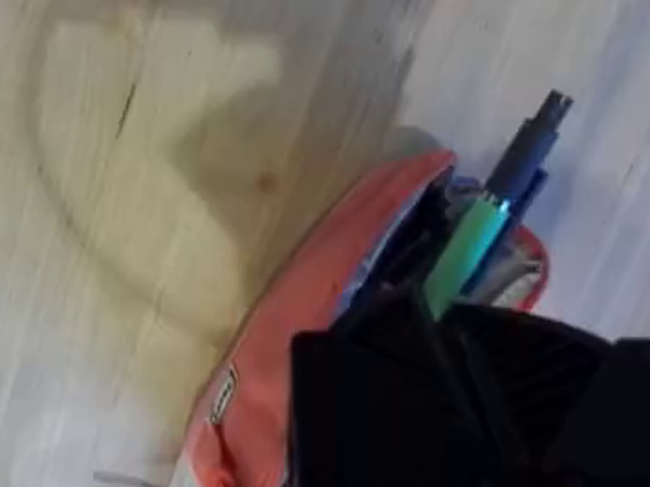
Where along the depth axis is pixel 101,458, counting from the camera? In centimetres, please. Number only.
38.6
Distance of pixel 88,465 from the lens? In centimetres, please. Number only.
38.7
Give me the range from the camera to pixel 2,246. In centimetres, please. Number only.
35.7
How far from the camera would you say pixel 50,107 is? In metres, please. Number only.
0.346
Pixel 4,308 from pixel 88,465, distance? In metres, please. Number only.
0.107
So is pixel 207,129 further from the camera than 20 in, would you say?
no
